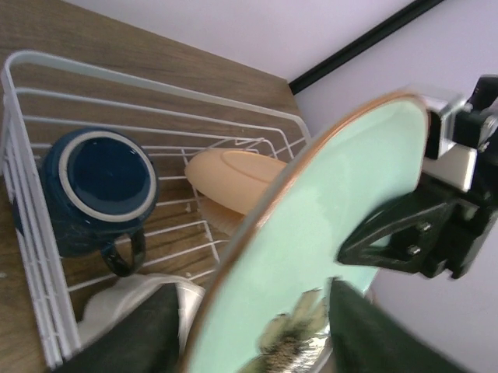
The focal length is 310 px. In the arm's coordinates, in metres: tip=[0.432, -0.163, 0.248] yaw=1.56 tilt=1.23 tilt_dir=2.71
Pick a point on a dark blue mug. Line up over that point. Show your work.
Dark blue mug: at (97, 175)
Spot straight below the gripper: (18, 357)
Offset right in the picture ≈ -0.019 m (measured parallel to the ground, though from here the point appears right of the landing spot)
Offset up in the picture ≈ 0.105 m
Picture right, in the arm's axes = (cos(yaw), sin(yaw)) = (cos(1.56), sin(1.56)) = (0.011, 1.000)
Picture up, in the arm's axes = (-sin(yaw), cos(yaw)) = (-1.000, 0.011)
Move = offset right × picture right + offset up × picture up = -0.019 × (0.011, 1.000) + 0.105 × (-1.000, 0.011) = (-0.105, -0.018) m
New position = tip + move = (0.432, -0.163) + (-0.105, -0.018) = (0.327, -0.181) m
Distance to move = √((-0.105)² + (-0.018)²) = 0.107 m
Lined up to begin with (within 0.02 m)? 0.107 ≥ 0.02, so no
